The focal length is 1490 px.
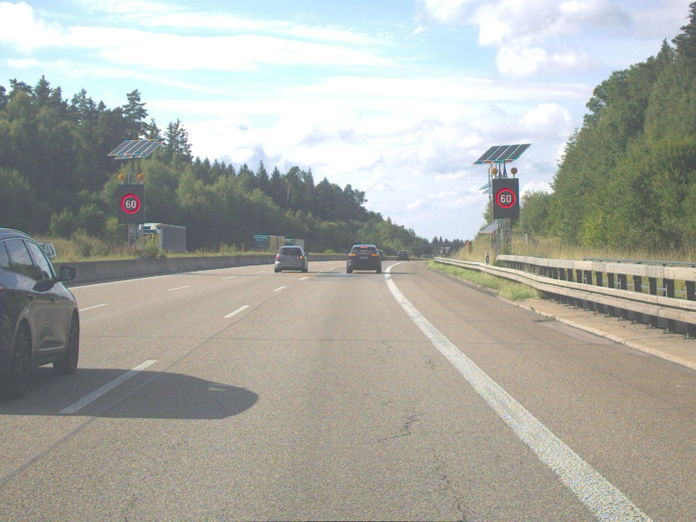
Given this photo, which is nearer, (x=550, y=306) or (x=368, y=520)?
(x=368, y=520)

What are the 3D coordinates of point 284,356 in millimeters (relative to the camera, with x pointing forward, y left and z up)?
(20267, 860, -1297)

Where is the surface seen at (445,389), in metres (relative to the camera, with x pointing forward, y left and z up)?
(15.97, -1.05, -1.36)

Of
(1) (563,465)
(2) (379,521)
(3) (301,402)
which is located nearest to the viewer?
(2) (379,521)

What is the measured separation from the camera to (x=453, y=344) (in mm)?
23006

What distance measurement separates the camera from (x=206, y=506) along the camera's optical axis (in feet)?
28.5

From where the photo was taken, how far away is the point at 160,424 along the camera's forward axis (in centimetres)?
1246

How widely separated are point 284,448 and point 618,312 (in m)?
20.1

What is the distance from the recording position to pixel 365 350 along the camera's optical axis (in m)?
21.2

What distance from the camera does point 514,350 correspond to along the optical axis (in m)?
21.7

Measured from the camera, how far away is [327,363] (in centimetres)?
1930

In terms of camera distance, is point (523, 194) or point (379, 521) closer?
point (379, 521)

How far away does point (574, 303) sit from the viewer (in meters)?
35.6

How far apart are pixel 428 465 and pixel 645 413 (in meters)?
4.08

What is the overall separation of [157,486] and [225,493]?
51 centimetres

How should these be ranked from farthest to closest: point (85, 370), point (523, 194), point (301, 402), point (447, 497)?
point (523, 194) → point (85, 370) → point (301, 402) → point (447, 497)

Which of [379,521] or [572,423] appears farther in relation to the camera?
[572,423]

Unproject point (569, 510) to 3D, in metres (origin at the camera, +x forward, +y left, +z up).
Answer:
(8.67, -1.29, -1.44)

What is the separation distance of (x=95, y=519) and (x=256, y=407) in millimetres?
5927

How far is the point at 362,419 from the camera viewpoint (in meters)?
13.1

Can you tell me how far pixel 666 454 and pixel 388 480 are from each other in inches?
98.9

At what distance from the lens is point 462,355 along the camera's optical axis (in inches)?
814

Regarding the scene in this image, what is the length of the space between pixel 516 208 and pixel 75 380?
61717 millimetres
